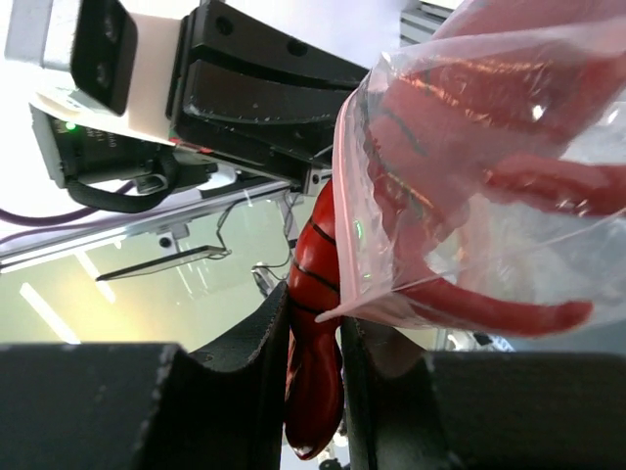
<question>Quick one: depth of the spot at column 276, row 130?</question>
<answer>18.4 cm</answer>
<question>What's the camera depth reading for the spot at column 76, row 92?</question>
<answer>13.1 cm</answer>
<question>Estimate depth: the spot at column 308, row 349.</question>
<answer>11.9 cm</answer>
